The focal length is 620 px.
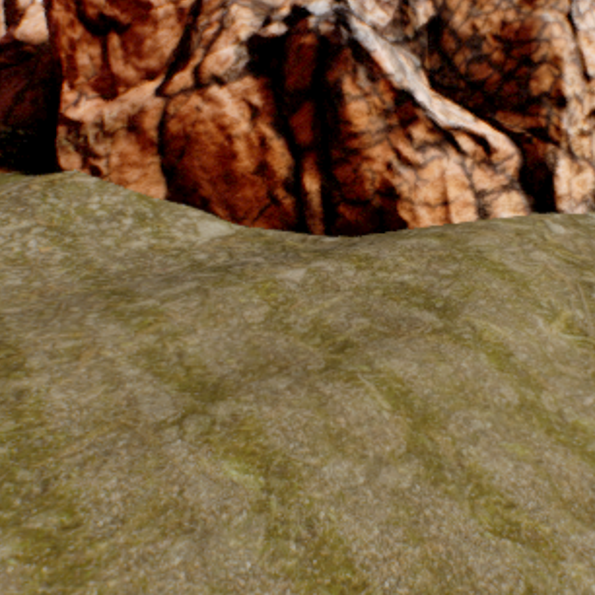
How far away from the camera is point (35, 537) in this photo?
382 inches

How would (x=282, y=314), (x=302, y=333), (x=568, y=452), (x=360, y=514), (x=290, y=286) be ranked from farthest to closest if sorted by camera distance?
(x=290, y=286) > (x=282, y=314) > (x=302, y=333) > (x=568, y=452) > (x=360, y=514)

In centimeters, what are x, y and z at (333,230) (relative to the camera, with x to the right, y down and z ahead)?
(152, -271, 2461)

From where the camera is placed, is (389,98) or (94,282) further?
(389,98)

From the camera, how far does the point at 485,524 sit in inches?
392

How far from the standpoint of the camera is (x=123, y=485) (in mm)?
10586

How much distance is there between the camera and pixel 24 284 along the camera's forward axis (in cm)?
2057

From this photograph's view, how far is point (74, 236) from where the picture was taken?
79.9 ft

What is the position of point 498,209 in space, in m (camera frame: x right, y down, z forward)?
(7.88, -3.48, 23.20)

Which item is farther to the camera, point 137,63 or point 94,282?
point 137,63

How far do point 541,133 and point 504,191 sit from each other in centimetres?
262

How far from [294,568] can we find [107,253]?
16.3 m

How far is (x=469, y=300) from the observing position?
1635 cm

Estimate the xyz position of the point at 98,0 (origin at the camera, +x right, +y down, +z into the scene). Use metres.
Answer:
(-9.02, -13.82, 29.87)

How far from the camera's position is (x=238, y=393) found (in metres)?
13.0

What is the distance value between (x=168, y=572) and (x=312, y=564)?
1.93m

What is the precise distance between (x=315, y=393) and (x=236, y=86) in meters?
16.9

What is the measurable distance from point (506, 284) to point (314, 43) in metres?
12.7

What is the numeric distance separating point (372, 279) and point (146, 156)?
1362cm

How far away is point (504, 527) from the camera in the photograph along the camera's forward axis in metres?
9.92

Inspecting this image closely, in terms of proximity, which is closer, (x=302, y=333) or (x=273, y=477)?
(x=273, y=477)

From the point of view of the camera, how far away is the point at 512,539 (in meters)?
9.71

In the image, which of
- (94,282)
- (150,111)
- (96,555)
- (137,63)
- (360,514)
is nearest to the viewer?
(96,555)
